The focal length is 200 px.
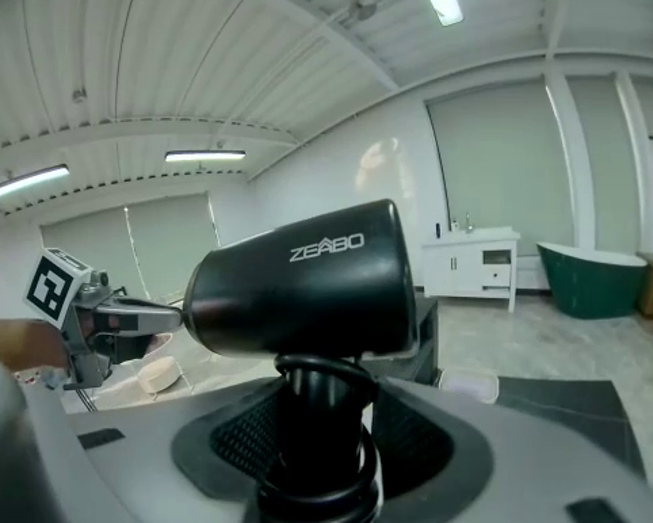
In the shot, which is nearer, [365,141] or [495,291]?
[495,291]

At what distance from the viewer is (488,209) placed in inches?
79.85

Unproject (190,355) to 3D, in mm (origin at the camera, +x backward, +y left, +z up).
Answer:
(-2148, 1727, -1151)

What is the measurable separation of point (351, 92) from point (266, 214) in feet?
10.042

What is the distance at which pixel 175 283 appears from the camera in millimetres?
3598

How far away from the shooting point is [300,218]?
3.915m

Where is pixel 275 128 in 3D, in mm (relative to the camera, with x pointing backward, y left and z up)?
(-2912, 797, 2102)

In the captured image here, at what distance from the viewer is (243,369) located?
1.742 metres

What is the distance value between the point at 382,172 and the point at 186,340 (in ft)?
12.426

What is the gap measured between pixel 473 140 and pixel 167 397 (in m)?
4.242

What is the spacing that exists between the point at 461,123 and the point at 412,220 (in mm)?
1379

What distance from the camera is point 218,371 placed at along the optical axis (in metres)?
1.738

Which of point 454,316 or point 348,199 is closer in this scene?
point 454,316

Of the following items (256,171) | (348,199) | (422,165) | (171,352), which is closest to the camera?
(171,352)

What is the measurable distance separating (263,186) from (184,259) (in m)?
2.304

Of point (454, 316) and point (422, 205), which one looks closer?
point (454, 316)

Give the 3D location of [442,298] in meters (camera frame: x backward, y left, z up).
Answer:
(-2.287, -1.430, -0.443)

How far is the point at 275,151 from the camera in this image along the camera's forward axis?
3736 millimetres

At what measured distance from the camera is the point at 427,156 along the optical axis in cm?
227.3

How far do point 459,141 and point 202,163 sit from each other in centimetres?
415.8

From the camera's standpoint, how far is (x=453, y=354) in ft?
4.385

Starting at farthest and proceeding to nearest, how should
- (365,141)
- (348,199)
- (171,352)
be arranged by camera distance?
(348,199) → (365,141) → (171,352)

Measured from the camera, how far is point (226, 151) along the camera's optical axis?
2650mm
